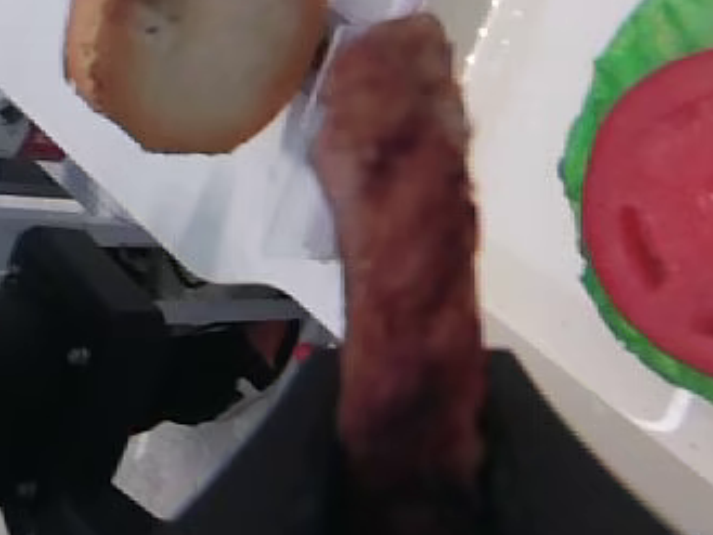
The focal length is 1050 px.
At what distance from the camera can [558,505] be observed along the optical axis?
0.084m

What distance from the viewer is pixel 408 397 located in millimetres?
92

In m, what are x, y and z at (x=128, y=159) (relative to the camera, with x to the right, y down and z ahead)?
(-0.104, -0.050, 0.490)

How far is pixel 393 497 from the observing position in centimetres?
9.3

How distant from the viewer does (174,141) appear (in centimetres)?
36.7

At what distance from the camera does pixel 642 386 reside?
0.303m

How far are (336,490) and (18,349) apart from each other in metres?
0.407

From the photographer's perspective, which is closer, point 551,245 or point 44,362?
point 551,245

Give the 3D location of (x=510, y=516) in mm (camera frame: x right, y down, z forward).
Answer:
(12, 20, 84)

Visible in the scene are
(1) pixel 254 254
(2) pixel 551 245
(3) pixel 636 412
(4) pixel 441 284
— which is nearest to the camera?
(4) pixel 441 284

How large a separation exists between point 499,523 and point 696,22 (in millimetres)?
216

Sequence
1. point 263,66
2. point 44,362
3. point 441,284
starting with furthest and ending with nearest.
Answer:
point 44,362 > point 263,66 > point 441,284

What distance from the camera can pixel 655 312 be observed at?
0.874ft

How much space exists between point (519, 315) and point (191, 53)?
0.455 ft

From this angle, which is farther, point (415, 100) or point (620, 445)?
point (620, 445)

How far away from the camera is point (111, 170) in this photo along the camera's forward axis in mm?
499

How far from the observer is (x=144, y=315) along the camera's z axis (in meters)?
0.484

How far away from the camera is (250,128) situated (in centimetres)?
38.6

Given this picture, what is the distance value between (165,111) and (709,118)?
0.183 m

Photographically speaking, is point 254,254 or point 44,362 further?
point 44,362

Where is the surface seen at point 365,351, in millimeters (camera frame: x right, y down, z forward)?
(1, 7, 94)

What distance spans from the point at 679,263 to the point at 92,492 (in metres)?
0.330
